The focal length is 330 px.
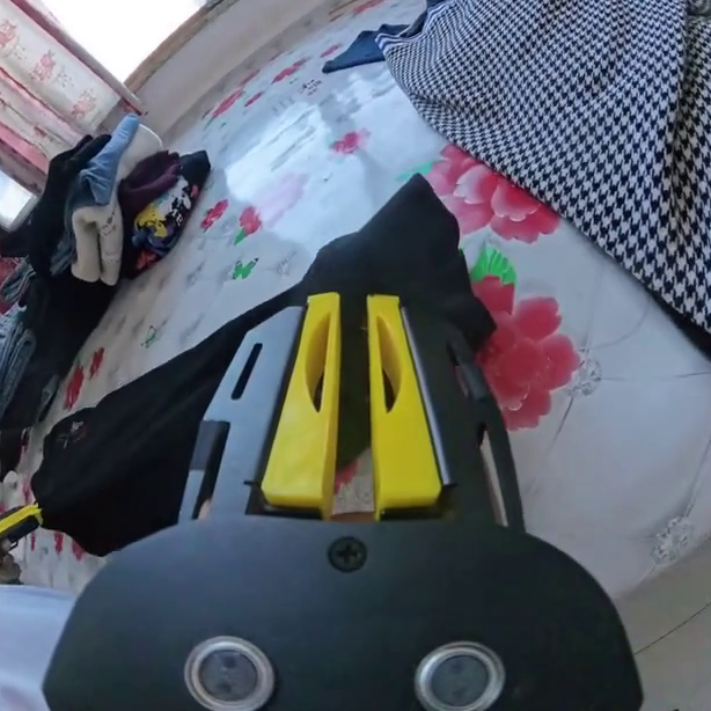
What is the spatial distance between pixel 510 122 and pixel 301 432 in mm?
363

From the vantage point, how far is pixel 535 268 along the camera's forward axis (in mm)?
229

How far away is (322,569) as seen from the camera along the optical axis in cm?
4.9

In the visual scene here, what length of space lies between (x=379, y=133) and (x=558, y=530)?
0.49 metres

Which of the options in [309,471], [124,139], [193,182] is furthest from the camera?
[193,182]

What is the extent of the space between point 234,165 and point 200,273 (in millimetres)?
318

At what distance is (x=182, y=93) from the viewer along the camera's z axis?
41.84 inches

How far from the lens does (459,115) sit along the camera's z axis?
317 mm

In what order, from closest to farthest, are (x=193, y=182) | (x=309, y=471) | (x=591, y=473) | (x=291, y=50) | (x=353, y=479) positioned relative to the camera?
1. (x=309, y=471)
2. (x=591, y=473)
3. (x=353, y=479)
4. (x=193, y=182)
5. (x=291, y=50)

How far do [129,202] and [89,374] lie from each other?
0.42 meters

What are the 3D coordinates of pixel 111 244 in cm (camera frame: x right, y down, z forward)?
(-49.1, -20.5, 51.4)

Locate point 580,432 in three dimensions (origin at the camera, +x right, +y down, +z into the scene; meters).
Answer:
(0.142, 0.053, 0.179)

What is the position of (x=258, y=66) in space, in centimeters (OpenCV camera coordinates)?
(-41.4, -124.7, 101.4)

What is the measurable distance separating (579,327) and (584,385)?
0.136 ft

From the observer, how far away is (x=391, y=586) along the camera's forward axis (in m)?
0.05

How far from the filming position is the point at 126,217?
1.651 feet

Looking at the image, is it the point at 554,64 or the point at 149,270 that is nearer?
the point at 554,64

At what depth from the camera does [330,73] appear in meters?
0.59

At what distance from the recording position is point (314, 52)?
738 millimetres

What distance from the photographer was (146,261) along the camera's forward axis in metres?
0.60

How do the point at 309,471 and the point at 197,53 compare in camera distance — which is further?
the point at 197,53

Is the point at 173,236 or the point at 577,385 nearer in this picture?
the point at 577,385

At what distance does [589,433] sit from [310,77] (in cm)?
93.8
